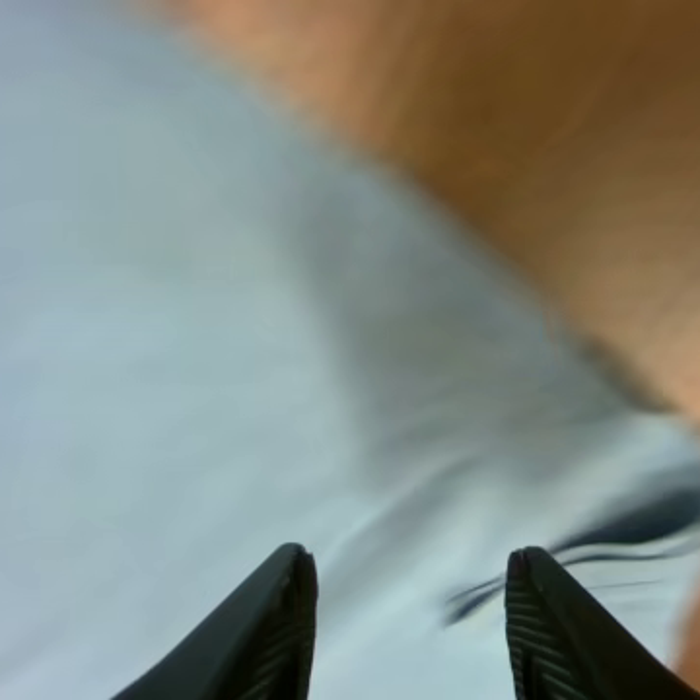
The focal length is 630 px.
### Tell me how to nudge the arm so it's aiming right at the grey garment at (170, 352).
Left 0.061 m, up 0.003 m.

